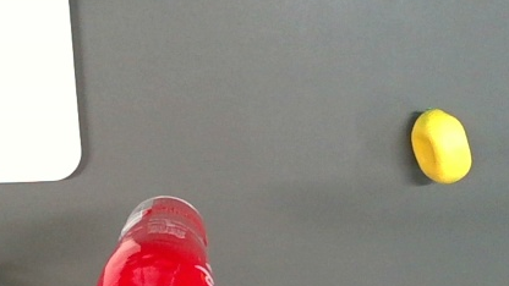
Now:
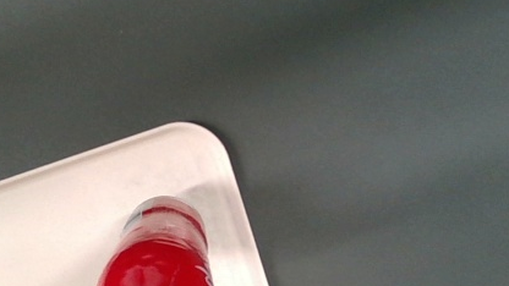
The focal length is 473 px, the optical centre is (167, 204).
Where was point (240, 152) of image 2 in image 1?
out of view
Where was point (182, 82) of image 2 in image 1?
out of view
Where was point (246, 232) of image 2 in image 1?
[68, 15]
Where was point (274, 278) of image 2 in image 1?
[81, 55]
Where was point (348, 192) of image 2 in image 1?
[143, 8]
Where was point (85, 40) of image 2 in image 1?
out of view
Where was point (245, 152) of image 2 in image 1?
out of view
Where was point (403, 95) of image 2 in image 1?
out of view
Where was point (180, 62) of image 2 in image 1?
out of view
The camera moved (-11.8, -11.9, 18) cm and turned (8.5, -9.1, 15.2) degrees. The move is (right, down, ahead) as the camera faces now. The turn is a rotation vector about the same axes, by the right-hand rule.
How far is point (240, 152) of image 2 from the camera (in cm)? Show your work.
In image 1: out of view, so can't triangulate
Estimated depth: about 33.5 cm
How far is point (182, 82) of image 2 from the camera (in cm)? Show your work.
In image 1: out of view, so can't triangulate
Estimated depth: about 33.0 cm
